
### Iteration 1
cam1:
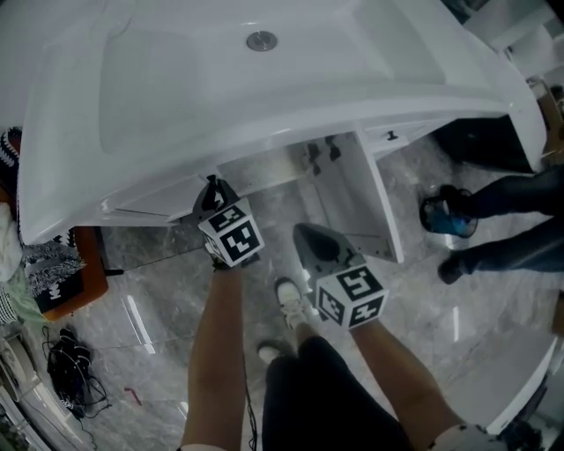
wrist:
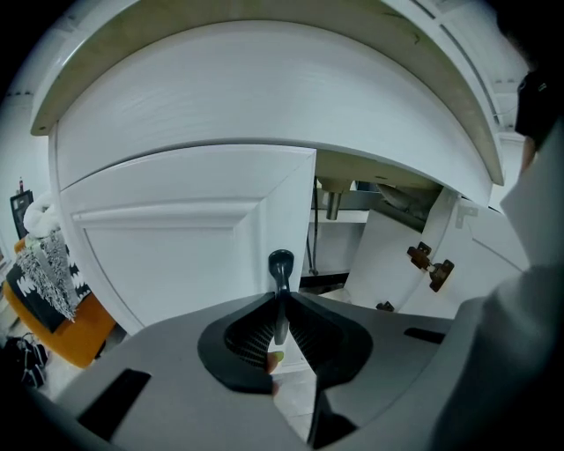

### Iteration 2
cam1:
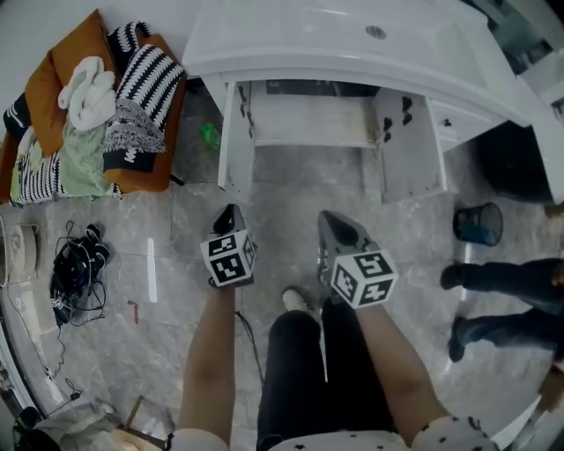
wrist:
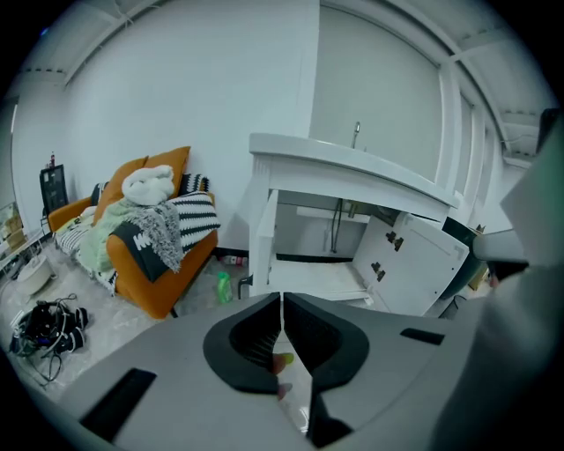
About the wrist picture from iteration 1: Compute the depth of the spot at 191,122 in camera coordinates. 2.1 inches.
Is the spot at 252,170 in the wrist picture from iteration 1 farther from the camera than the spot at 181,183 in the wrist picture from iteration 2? Nope.
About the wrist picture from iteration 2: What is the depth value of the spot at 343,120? 31.6 inches.
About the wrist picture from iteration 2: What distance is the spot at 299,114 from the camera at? 25.9 inches.
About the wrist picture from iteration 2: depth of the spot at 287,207 35.0 inches.
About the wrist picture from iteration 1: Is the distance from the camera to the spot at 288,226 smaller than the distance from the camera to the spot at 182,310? Yep.
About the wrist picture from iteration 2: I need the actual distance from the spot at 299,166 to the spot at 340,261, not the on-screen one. 38.2 inches.
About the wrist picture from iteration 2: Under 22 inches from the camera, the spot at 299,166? Yep.
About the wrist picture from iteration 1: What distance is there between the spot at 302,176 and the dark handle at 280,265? 2.7 inches.
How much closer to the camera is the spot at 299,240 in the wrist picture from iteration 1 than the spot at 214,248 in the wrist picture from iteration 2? 36.6 inches.
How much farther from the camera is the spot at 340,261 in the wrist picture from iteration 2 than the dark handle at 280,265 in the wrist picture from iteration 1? 38.1 inches.
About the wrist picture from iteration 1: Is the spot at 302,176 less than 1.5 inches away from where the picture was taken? Nope.
